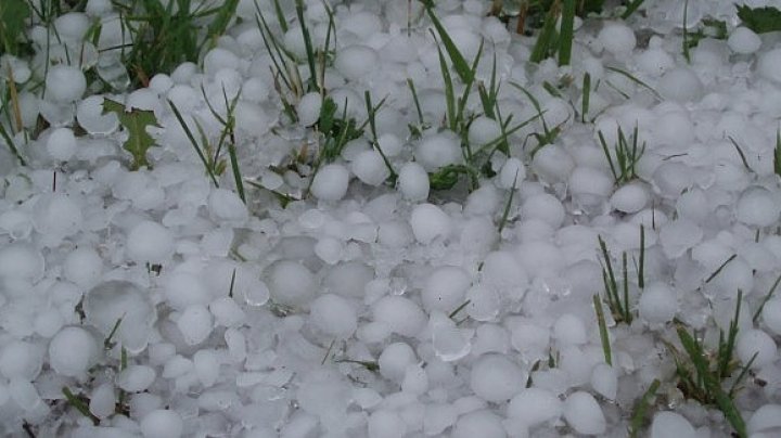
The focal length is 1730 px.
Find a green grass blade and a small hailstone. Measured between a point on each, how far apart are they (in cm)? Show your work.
Green grass blade: at (193, 142), depth ≈ 65.5 cm
Small hailstone: at (496, 377), depth ≈ 58.8 cm
Gap across the image ≈ 13.8 cm
Depth gap = 65.5 - 58.8 = 6.7 cm
Straight-line distance = √(gap across the image² + depth gap²) = √(13.8² + 6.7²) = 15.3 cm
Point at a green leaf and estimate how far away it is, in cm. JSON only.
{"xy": [135, 131], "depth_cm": 67.3}
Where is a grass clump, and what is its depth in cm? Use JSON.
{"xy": [623, 155], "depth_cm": 66.3}
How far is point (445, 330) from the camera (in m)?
0.608
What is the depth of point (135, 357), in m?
0.611
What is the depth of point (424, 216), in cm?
64.5
